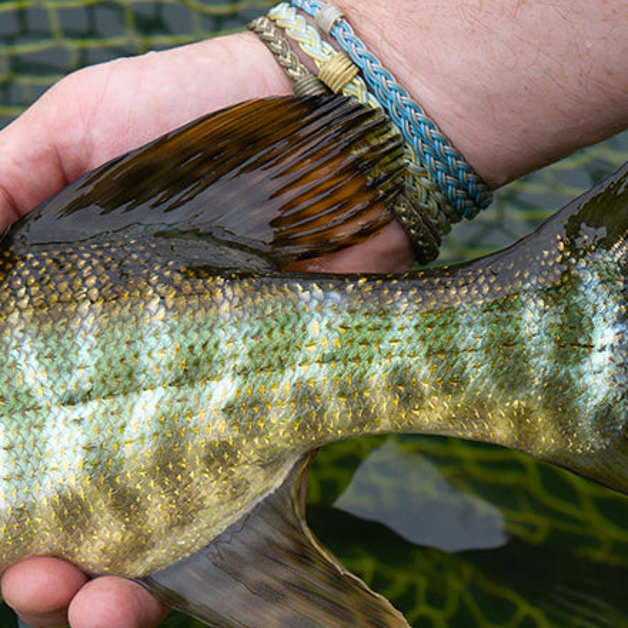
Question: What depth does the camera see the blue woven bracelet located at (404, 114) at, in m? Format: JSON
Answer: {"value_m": 0.42}

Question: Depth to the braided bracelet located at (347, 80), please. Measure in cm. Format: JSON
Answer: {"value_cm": 42}

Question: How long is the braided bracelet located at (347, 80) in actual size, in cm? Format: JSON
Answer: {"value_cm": 7}

